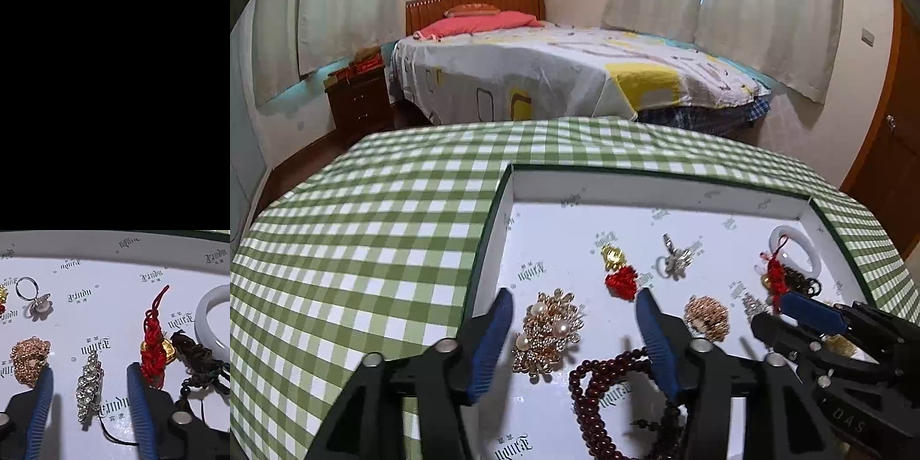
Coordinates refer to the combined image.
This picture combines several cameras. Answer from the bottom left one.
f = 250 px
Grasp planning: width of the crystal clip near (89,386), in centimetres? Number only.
1.4
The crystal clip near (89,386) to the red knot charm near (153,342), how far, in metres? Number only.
0.042
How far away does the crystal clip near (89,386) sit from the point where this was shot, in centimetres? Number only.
13.0
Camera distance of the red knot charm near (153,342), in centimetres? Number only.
13.1
